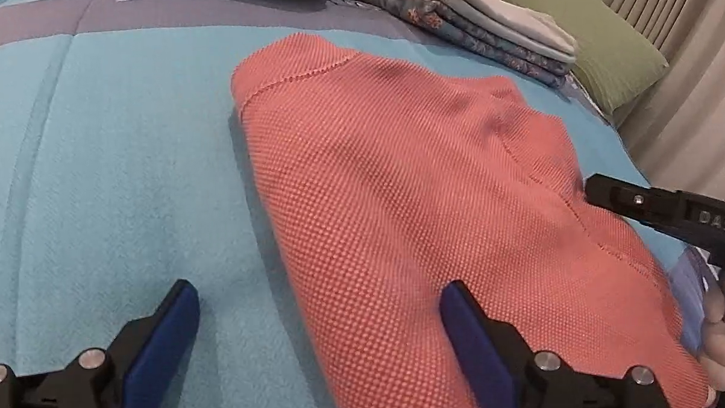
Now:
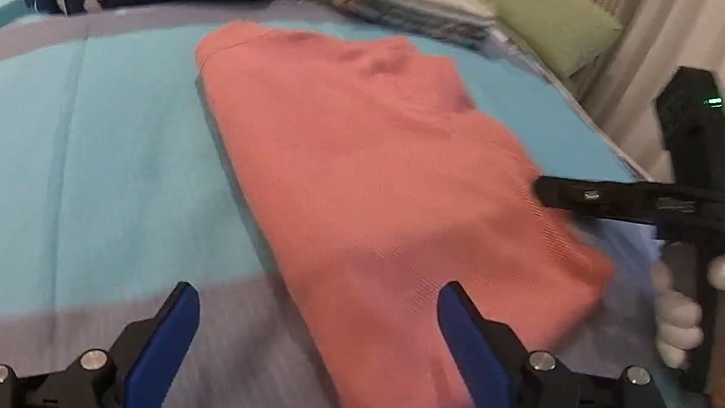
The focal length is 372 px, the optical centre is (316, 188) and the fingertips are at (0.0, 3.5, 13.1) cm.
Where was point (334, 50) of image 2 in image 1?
[438, 94]
